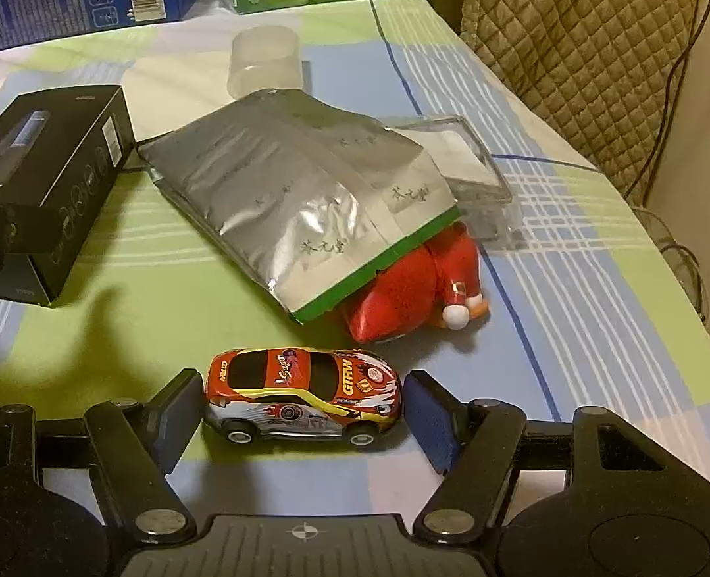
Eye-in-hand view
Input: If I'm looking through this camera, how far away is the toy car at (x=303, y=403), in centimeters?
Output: roughly 13.1 centimeters
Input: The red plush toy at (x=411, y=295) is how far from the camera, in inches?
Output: roughly 6.7 inches
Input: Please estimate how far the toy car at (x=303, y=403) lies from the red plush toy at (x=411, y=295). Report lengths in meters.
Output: roughly 0.059 meters
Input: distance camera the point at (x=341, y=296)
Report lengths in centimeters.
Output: roughly 15.6 centimeters
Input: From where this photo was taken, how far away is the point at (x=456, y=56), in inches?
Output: roughly 14.9 inches
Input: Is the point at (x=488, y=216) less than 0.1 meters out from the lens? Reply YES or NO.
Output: NO
